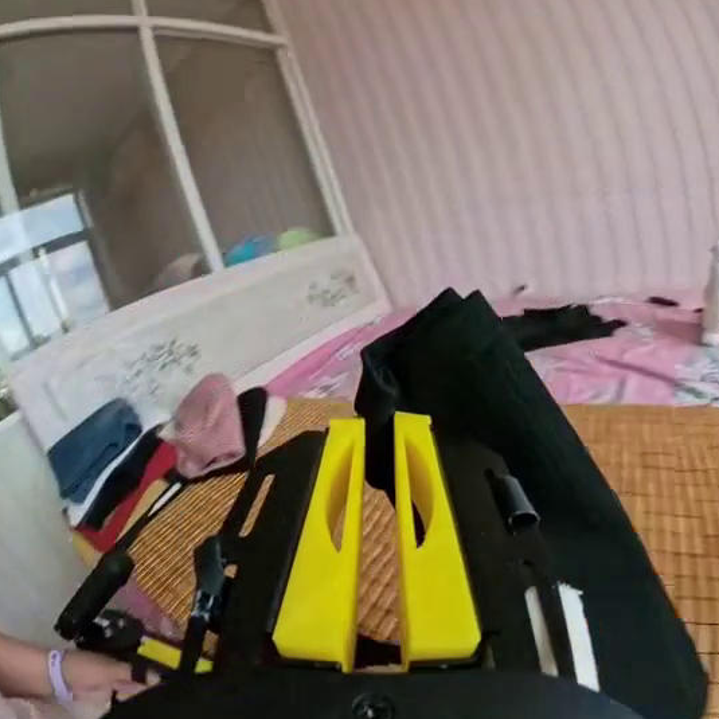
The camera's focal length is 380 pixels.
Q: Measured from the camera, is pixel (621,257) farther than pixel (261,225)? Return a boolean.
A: False
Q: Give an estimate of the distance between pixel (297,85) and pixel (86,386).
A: ~2.58 metres.
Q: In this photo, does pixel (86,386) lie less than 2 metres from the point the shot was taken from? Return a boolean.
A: True
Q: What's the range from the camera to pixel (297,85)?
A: ~2.52 metres.
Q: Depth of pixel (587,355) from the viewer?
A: ~1.33 metres.
